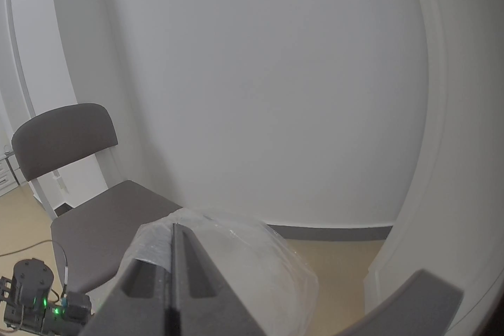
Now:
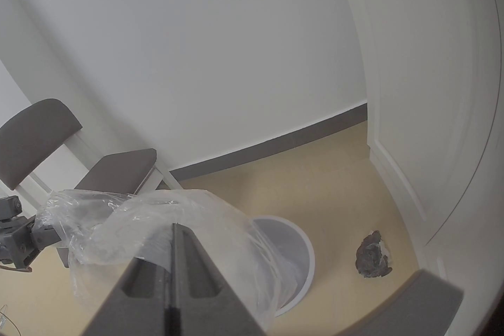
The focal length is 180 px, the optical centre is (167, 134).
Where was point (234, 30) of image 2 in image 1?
[305, 120]
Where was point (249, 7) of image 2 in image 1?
[329, 105]
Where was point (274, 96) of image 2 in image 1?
[310, 192]
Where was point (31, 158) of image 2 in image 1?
[58, 158]
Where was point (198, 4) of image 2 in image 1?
[283, 80]
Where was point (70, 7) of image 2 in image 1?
[152, 20]
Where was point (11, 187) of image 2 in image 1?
[27, 178]
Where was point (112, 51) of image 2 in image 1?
[177, 83]
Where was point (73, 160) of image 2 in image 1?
[96, 172]
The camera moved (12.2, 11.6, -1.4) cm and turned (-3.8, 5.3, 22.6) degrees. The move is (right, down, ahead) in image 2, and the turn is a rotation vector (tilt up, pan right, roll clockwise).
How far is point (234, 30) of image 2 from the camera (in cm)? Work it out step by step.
Same point in image 1: (305, 120)
Lens distortion: too large to triangulate
Depth ≈ 55.6 cm
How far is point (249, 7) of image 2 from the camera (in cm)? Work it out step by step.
Same point in image 1: (329, 105)
Lens distortion: too large to triangulate
Depth ≈ 49.9 cm
